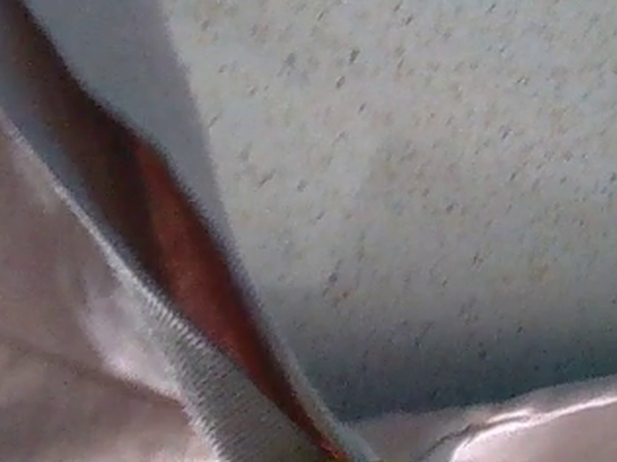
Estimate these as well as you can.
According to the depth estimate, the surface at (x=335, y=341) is 297 millimetres from the camera.
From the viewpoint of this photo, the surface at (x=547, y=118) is 342 millimetres away.
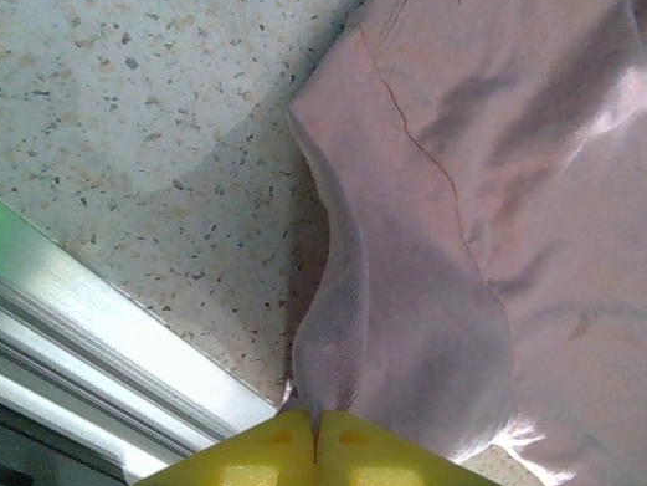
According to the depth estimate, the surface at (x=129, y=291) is 169 millimetres from the camera.
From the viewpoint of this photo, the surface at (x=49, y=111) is 143 millimetres away.
